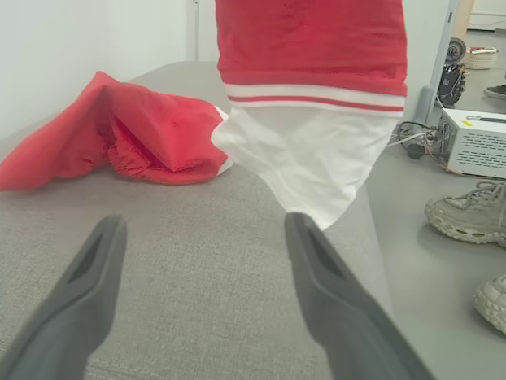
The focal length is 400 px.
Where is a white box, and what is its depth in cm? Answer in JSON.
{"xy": [482, 137], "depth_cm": 115.4}
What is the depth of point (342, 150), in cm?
28.8
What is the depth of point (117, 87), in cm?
35.7
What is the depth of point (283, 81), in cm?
27.4
